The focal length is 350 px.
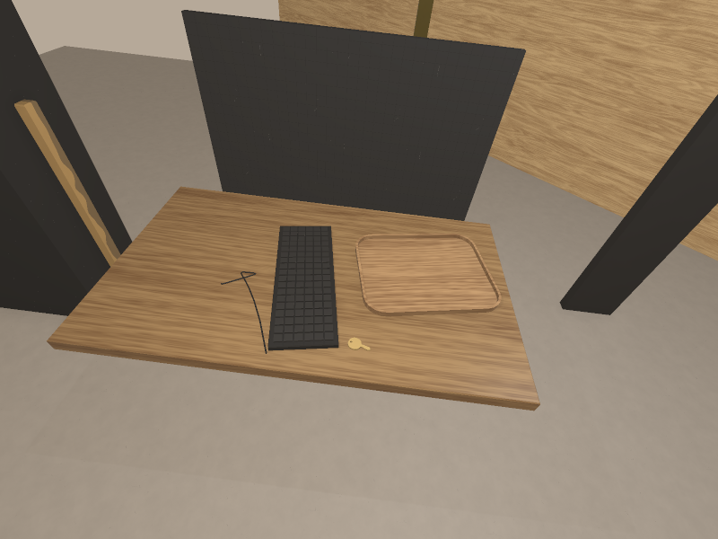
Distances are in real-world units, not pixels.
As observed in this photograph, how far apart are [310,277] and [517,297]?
1.679 metres

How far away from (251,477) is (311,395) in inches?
14.89

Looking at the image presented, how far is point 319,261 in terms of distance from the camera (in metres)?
0.797

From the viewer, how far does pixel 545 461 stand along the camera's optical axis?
1.427 metres

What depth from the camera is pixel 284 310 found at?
0.696 meters

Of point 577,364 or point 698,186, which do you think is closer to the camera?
point 698,186

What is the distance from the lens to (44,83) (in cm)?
125.4

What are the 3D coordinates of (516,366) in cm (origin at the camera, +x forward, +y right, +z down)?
(66.2, 30.0, 18.5)

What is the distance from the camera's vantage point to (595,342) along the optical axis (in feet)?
6.154

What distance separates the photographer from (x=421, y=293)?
2.533ft

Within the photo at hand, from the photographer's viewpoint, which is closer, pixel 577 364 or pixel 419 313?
pixel 419 313

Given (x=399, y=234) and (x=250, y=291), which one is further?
(x=399, y=234)

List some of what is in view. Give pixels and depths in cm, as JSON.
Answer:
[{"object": "tray", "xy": [424, 275], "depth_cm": 81.3}, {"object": "keyboard", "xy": [303, 290], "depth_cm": 73.2}]

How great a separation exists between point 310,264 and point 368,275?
5.25 inches

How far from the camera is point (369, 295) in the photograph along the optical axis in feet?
2.481

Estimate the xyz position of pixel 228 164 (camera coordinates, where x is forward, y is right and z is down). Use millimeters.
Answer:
(1222, -459, -368)

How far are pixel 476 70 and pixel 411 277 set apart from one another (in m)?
0.609

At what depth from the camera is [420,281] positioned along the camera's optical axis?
79.7cm
